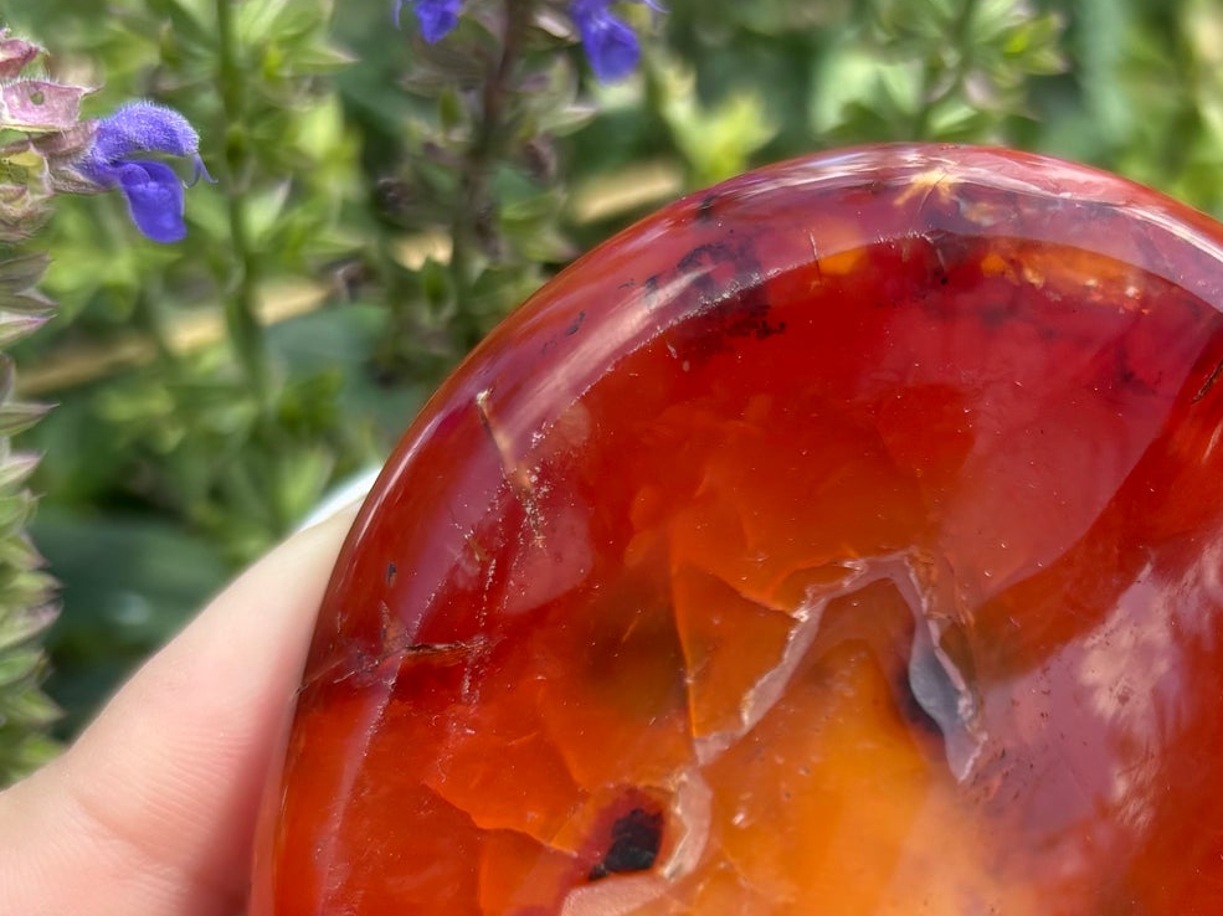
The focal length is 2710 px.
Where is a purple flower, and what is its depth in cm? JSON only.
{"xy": [140, 166], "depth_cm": 22.5}
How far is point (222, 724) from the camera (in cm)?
24.4
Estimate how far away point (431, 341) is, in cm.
26.0
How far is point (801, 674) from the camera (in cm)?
23.0
